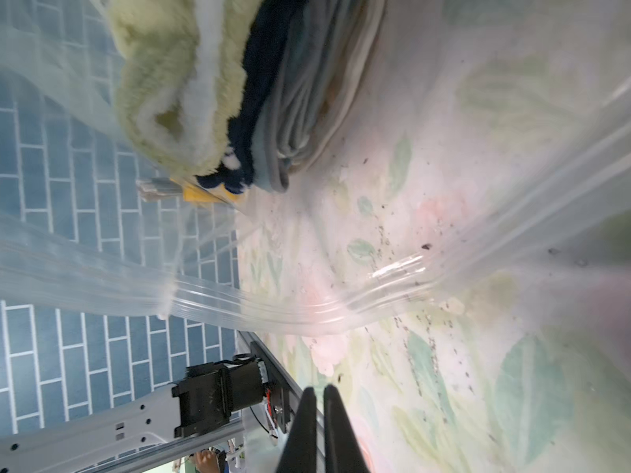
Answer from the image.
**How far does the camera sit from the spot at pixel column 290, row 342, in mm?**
About 358 millimetres

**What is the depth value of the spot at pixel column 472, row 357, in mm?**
About 132 millimetres

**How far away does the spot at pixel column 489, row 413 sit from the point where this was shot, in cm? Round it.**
About 12 centimetres

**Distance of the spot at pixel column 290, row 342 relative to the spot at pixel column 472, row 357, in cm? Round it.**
About 26 centimetres

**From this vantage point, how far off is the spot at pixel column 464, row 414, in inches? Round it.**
About 5 inches

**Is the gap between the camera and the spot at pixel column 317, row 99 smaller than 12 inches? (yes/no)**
Yes

